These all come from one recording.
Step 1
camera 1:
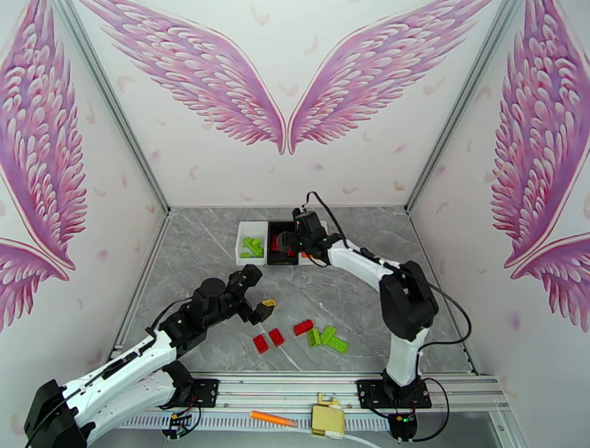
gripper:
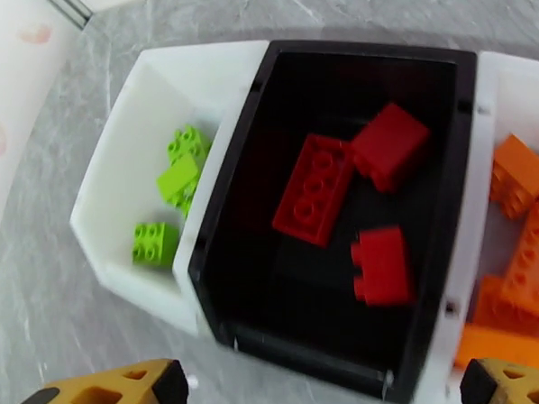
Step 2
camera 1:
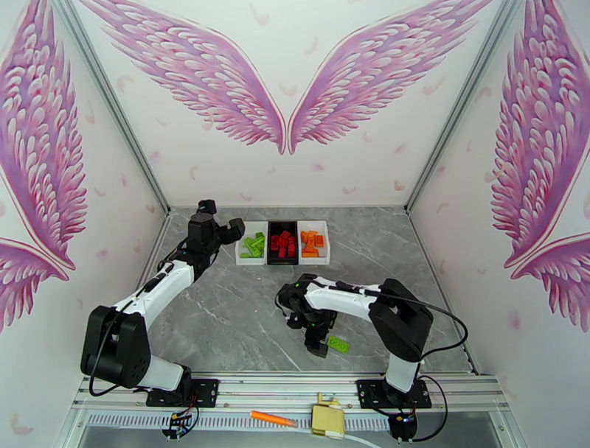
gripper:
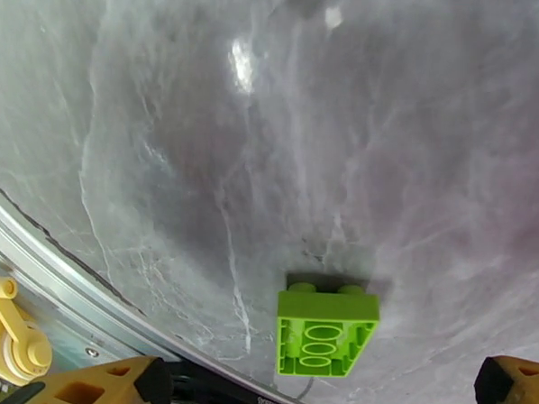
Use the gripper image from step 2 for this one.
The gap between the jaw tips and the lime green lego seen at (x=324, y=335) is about 3.5 cm.
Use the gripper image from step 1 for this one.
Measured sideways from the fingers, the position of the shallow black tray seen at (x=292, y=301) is 2.1 cm left.
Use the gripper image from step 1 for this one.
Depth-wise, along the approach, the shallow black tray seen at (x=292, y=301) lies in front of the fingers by 12.2 cm.
